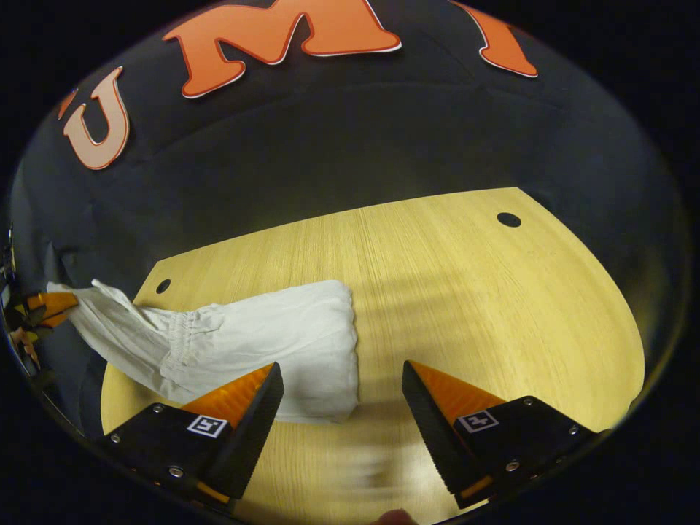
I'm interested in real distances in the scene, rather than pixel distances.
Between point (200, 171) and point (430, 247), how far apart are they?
464mm

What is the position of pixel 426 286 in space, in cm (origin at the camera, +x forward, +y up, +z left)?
(33.1, -3.9, -11.3)

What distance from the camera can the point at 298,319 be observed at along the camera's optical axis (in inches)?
11.70

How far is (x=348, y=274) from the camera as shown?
38.6cm

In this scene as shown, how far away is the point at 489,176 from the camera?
0.444 metres

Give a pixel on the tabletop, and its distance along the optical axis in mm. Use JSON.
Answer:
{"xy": [508, 220], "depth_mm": 397}

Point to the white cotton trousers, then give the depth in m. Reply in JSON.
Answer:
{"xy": [247, 343], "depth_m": 0.281}

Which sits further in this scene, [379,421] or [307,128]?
[307,128]

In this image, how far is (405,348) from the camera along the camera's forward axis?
0.261 metres

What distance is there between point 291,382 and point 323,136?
0.418 meters

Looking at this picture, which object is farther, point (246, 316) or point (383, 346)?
point (246, 316)

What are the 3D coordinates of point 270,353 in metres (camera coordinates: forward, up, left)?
(0.264, -0.131, 0.100)

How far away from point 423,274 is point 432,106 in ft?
1.089

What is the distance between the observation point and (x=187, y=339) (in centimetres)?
30.1

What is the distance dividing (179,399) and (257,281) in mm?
284

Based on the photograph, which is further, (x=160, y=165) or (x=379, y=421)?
(x=160, y=165)

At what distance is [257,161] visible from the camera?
1.202 ft

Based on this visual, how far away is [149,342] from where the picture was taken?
1.013 ft

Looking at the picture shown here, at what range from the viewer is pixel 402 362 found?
9.73 inches
